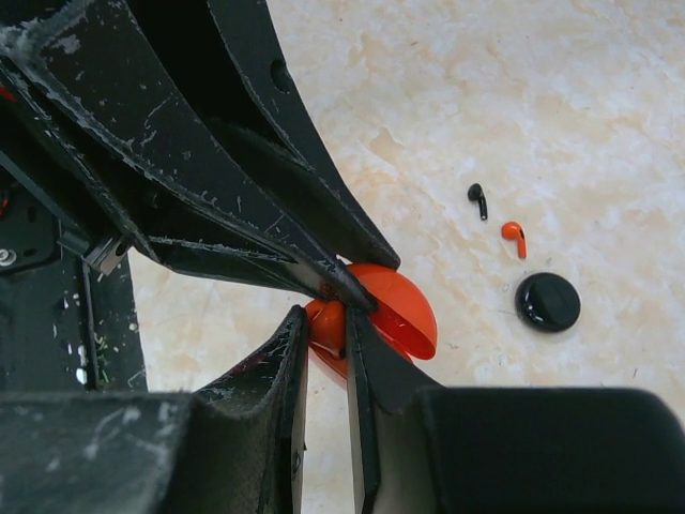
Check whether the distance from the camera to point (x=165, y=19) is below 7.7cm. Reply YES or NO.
NO
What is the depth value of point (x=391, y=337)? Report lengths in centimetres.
15.0cm
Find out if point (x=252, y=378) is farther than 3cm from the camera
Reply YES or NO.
YES
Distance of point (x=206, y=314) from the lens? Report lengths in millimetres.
331mm
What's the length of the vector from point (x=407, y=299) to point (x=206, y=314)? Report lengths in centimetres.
22.9cm
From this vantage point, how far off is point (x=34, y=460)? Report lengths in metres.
0.030m
